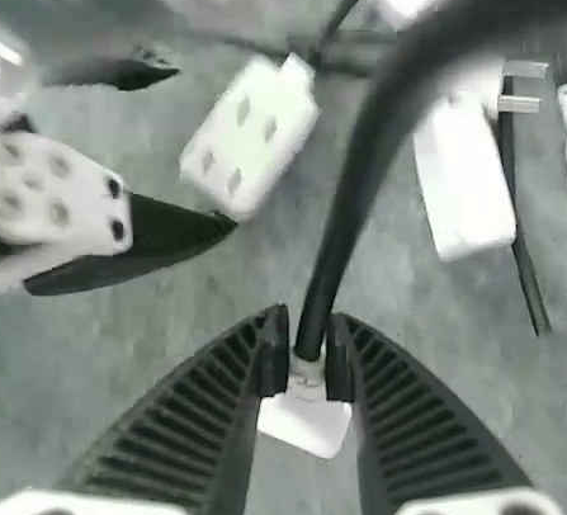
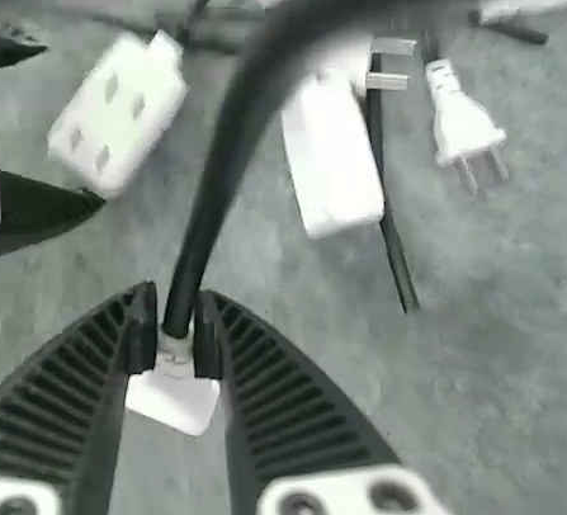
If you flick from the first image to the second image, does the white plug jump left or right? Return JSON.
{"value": "left"}
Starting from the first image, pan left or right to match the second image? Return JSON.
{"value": "right"}
